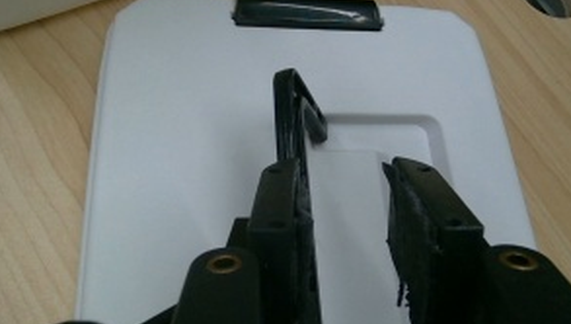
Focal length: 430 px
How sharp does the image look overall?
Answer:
It looks somewhat soft and low in resolution, without crisp fine detail.
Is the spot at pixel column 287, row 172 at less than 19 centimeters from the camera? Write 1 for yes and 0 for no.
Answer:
1
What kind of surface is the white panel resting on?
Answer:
A light wood-grain surface
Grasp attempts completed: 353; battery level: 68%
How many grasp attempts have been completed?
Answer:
353 grasp attempts have been completed.
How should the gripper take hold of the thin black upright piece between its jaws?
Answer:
Close the jaws gently and evenly on its sides so it doesn't bend or slip.
